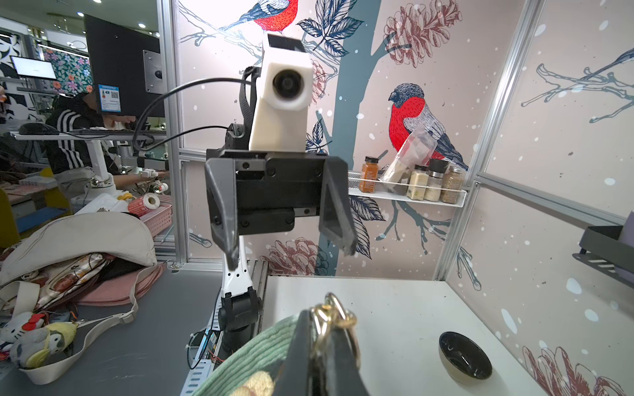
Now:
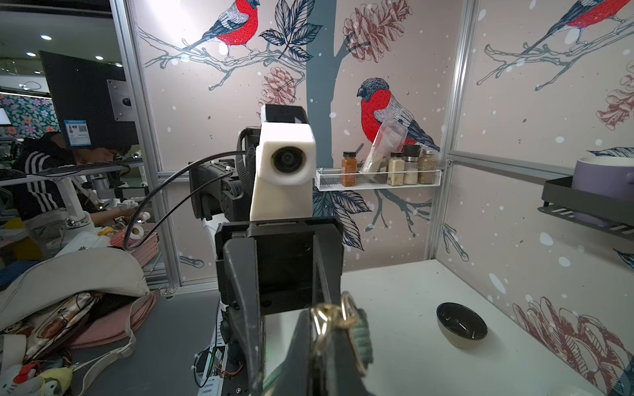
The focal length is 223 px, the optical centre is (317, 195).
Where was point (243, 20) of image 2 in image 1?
[283, 6]
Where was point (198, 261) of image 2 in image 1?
[206, 240]
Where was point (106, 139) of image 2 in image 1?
[135, 108]
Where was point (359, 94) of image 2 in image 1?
[391, 98]
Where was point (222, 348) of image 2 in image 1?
[217, 333]
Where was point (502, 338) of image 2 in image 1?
[506, 381]
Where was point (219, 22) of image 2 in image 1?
[258, 5]
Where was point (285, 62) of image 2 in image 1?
[319, 55]
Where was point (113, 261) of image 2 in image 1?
[126, 227]
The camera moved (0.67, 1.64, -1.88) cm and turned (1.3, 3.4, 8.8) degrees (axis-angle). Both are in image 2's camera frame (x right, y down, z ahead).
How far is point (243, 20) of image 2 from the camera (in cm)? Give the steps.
Match in image 1: (283, 6)
Lens distortion: small, but non-square pixels can throw off triangulation
Depth by eye ≈ 63.0 cm
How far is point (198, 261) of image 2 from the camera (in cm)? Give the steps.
Match in image 1: (206, 240)
Lens distortion: small
Corrected for the turn = (206, 240) rotated by (-1.3, -3.4, -8.8) degrees = (197, 265)
Disparity in y = 265 − 261 = 4 px, too small to triangulate
Depth by eye ≈ 78.4 cm
